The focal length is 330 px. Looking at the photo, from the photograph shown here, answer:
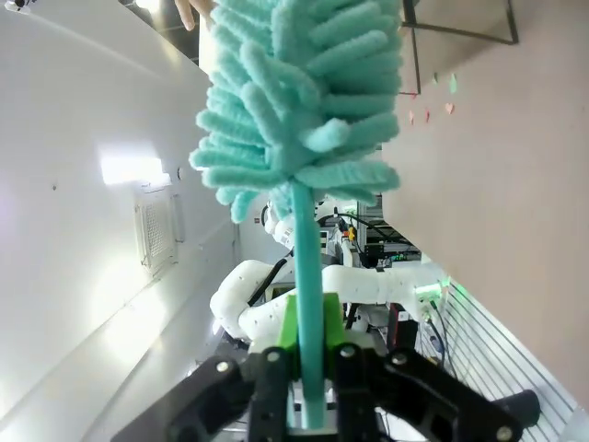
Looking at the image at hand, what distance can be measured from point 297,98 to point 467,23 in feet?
1.628

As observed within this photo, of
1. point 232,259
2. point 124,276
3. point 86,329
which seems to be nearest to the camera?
point 86,329

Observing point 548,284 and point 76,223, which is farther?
point 76,223

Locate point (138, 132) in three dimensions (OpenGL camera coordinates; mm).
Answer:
(-1440, 872, -2744)

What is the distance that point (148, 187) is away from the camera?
9.615 ft

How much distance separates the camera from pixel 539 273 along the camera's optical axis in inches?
12.02

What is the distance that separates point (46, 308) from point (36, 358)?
323 mm

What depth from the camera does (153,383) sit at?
2674 mm

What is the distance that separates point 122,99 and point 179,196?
1391mm

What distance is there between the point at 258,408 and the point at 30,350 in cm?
209.7

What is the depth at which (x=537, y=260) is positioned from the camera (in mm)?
312

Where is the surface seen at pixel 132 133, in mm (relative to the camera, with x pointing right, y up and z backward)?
(-1448, 834, -2633)

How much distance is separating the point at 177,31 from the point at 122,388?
505.8 cm

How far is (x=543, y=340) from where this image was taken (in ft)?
0.936

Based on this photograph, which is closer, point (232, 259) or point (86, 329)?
point (86, 329)

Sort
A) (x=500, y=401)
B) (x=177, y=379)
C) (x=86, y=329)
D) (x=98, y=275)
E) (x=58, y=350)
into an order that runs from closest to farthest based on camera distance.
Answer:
(x=500, y=401) < (x=58, y=350) < (x=86, y=329) < (x=98, y=275) < (x=177, y=379)

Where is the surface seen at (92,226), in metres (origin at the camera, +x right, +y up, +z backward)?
(-1.458, -0.003, -2.087)

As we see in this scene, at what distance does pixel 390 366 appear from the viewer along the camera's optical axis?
0.094 metres

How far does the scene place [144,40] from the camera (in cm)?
269.9

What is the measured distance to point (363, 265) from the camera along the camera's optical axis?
8.175ft

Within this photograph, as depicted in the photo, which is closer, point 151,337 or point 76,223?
point 76,223

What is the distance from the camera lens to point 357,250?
2387mm

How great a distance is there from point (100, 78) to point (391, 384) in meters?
2.819
